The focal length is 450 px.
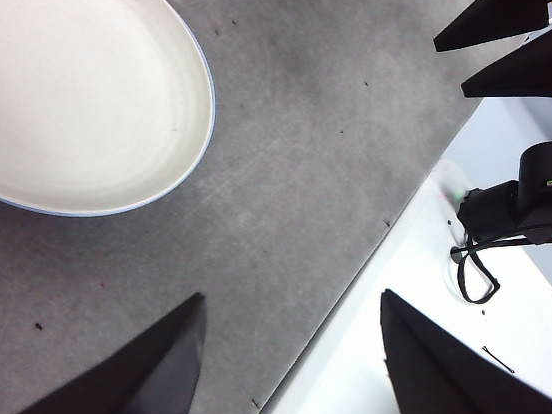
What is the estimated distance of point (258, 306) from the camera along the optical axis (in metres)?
0.36

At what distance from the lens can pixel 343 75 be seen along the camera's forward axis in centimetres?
48.6

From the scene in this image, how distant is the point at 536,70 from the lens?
24.1 centimetres

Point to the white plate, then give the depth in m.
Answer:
(72,85), 0.315 m

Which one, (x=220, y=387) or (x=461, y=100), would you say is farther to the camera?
(x=461, y=100)

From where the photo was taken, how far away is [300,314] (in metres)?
0.38

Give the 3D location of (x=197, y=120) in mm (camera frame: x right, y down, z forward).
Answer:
(-58, -65, 340)

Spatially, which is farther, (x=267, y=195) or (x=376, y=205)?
(x=376, y=205)

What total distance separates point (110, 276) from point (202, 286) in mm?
65

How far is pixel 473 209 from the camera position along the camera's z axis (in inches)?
20.40

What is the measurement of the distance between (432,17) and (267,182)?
0.39 metres

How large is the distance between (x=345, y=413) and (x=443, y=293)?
177 mm

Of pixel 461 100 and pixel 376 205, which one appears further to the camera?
pixel 461 100

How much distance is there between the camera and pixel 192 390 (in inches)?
4.35

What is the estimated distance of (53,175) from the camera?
0.977 feet

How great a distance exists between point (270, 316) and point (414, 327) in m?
0.28

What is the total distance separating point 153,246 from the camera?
33.1 cm

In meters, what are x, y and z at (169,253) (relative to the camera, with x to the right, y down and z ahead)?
(-0.077, 0.034, 0.336)
